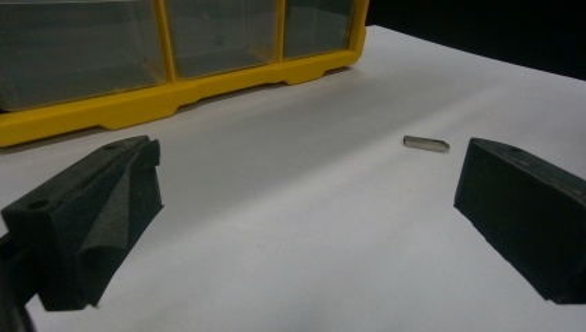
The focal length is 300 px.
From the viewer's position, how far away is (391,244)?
0.174 meters

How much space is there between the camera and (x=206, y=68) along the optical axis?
0.933 feet

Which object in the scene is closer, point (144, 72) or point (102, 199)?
point (102, 199)

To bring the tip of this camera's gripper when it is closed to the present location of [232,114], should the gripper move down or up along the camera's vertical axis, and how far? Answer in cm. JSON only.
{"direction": "up", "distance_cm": 4.5}

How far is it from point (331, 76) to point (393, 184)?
21.6 cm

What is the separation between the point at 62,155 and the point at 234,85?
15.7 centimetres

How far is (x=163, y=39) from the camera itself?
0.800ft

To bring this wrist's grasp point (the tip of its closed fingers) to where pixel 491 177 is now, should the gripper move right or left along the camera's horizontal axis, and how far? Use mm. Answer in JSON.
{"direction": "right", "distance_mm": 47}

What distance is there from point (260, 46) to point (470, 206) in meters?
0.276

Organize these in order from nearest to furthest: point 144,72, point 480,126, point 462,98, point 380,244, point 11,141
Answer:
point 380,244 < point 11,141 < point 144,72 < point 480,126 < point 462,98

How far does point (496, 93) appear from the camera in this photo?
15.13 inches

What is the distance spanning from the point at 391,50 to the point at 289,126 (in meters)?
0.334

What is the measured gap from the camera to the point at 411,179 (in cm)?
22.6

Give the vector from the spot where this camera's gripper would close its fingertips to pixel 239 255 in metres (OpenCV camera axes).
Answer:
(-0.033, 0.052, 0.052)

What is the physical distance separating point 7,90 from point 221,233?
179 millimetres

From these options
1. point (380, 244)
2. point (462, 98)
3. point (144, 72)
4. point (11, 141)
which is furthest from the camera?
point (462, 98)

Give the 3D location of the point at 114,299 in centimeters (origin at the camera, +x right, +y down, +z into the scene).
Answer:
(-8.1, 6.0, 13.5)

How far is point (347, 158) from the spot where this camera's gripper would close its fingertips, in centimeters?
14.0

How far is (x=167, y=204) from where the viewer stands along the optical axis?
0.612 ft

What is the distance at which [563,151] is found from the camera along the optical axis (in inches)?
10.95

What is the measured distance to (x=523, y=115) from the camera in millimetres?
336

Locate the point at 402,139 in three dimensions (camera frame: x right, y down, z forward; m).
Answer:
(0.101, -0.025, 0.275)

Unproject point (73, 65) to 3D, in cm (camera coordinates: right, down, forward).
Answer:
(-16.0, -7.4, 21.8)

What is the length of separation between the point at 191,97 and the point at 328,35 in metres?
0.190

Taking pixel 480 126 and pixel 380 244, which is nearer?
pixel 380 244

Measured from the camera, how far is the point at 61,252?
0.185ft
